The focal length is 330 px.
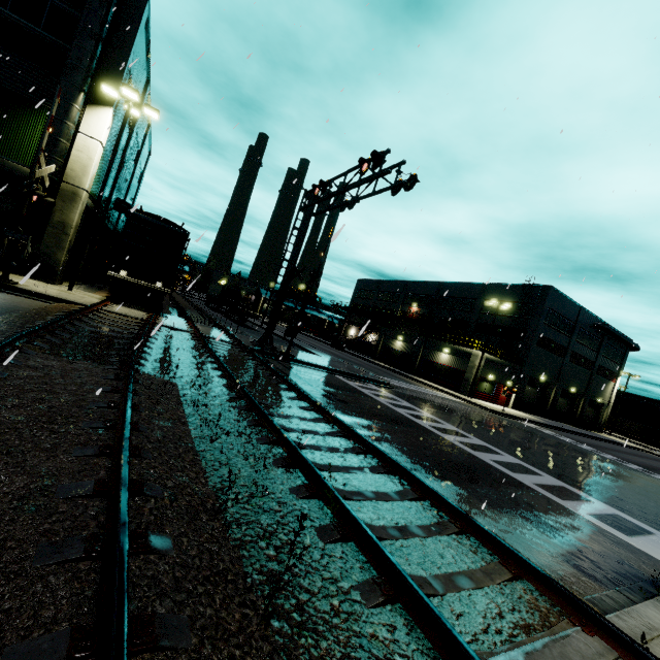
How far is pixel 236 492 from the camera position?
13.4 feet

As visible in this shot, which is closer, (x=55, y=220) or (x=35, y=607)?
(x=35, y=607)

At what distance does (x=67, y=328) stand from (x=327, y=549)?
9551 millimetres

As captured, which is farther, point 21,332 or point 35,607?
point 21,332

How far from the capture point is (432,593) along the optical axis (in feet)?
10.7

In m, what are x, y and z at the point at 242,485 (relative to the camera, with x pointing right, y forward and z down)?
(-1.13, 4.28, 2.01)

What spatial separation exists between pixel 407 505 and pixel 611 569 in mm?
3903

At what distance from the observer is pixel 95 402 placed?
17.2ft

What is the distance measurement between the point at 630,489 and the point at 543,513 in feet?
33.6

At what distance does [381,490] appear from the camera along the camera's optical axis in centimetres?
537

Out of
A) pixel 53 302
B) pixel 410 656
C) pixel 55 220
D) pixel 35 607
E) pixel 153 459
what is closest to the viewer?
pixel 35 607

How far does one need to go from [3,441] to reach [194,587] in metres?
2.78

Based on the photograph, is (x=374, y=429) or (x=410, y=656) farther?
(x=374, y=429)

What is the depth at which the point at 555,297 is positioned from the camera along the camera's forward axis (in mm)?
39000

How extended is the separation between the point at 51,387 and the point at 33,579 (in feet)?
13.4

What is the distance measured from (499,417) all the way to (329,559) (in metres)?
27.2

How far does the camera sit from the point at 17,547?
2.40 m

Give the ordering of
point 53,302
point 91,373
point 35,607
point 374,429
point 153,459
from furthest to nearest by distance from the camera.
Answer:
point 53,302 → point 374,429 → point 91,373 → point 153,459 → point 35,607

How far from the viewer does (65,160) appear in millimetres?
15945

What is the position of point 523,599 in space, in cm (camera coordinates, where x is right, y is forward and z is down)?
(217, 370, 302)

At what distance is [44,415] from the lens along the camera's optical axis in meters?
4.40

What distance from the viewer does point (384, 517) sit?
14.9ft

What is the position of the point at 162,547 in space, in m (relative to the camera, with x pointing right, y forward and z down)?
(-1.42, 2.79, 1.84)
